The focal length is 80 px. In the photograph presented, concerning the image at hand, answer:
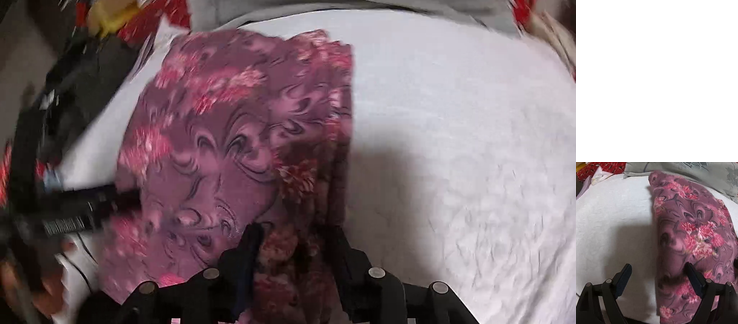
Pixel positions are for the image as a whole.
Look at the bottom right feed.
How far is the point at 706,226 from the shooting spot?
0.321ft

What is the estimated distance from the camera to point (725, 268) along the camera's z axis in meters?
0.088

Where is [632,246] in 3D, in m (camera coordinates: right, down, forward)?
(-0.041, 0.005, 0.131)

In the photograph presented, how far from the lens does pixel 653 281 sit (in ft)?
0.375

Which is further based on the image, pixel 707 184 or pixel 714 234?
pixel 707 184

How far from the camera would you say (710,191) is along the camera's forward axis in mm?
217

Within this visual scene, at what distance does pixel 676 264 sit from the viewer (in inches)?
3.35

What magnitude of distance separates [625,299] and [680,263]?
0.347ft

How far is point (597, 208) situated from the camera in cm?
15.9

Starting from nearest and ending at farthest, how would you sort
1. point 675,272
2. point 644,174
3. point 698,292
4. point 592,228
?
point 698,292
point 675,272
point 592,228
point 644,174

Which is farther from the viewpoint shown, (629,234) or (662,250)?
(629,234)

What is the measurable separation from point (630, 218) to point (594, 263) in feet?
0.376

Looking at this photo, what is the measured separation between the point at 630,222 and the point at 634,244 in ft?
0.152

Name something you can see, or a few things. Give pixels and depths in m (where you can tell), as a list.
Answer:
- bare white textured bedcover [603, 222]: 0.145 m
- grey flowered pillow [688, 167]

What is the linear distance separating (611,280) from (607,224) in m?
0.122

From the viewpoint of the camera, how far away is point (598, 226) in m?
0.141

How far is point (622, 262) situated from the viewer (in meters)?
0.120

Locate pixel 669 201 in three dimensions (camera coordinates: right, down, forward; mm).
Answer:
(18, -60, 103)
